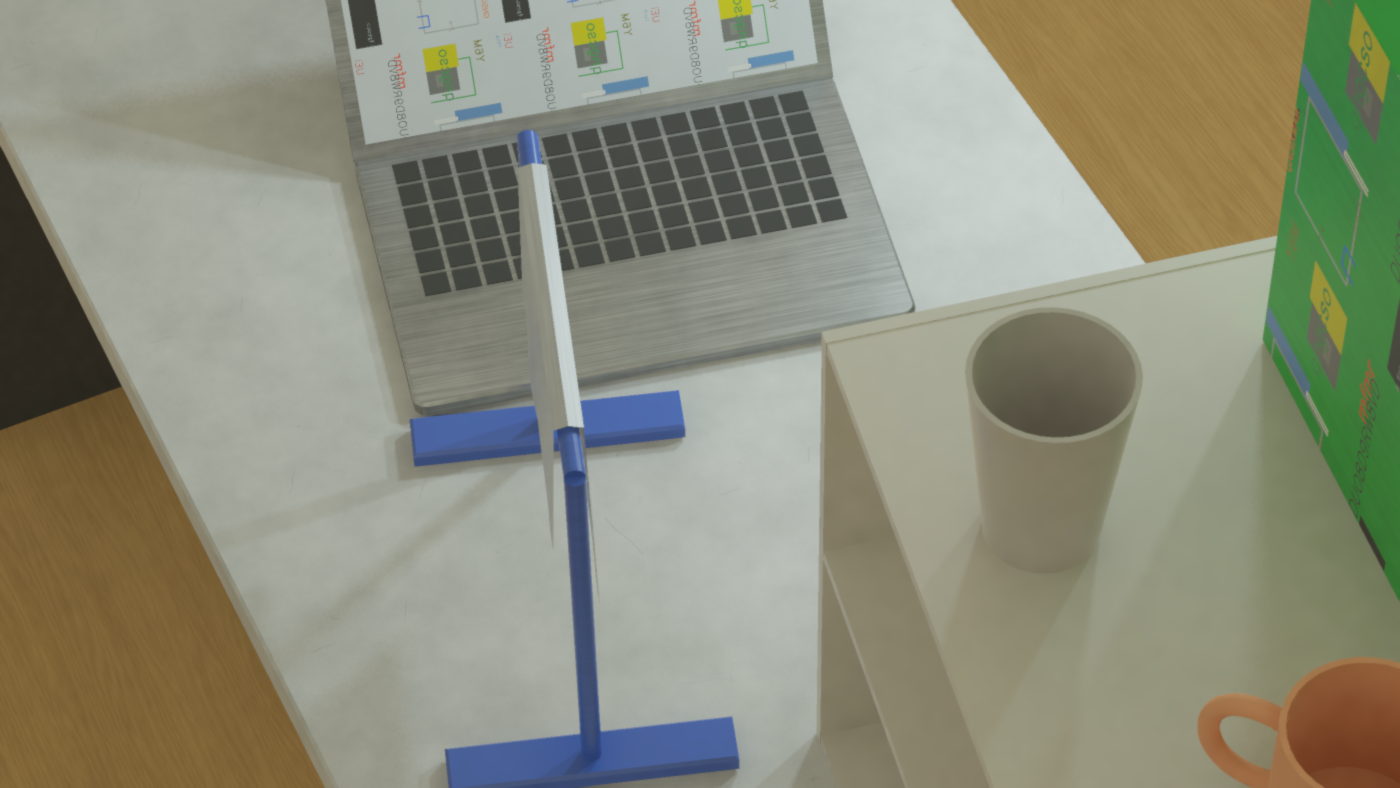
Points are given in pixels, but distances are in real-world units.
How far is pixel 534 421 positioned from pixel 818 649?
0.280 meters

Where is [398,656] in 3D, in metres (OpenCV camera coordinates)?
(-0.170, 0.148, 2.268)

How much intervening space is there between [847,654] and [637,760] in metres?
0.134

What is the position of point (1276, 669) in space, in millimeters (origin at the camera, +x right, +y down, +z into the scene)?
(263, 126, 1834)

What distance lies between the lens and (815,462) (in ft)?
7.721

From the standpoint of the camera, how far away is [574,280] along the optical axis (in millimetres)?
2431

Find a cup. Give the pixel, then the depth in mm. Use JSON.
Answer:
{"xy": [1054, 397], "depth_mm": 1864}

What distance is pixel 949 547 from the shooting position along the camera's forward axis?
6.175ft

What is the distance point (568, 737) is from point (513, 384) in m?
0.257

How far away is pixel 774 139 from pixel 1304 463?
668 mm

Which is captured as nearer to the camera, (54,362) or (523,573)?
(523,573)

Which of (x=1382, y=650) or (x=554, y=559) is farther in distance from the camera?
(x=554, y=559)

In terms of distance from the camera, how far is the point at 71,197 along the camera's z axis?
249.7 centimetres

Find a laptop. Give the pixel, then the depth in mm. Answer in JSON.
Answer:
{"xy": [646, 177], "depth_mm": 2485}

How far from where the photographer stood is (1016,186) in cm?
249.2

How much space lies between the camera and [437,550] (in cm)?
231.6

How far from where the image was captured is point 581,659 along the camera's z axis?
6.999 feet

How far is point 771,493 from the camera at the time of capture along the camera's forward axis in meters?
2.339

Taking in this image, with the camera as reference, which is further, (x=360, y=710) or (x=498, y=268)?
(x=498, y=268)
